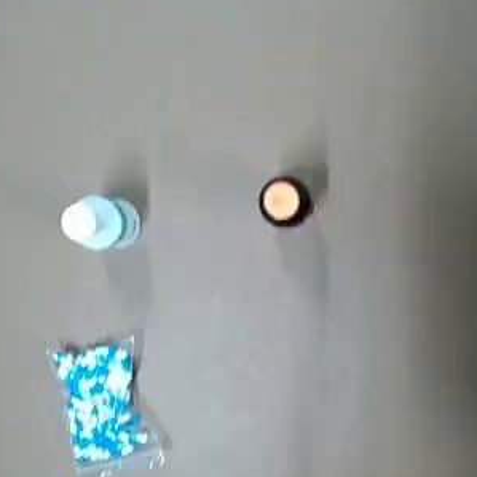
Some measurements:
The width across the small white bottle at column 101, row 224 works out to 4.5 cm.
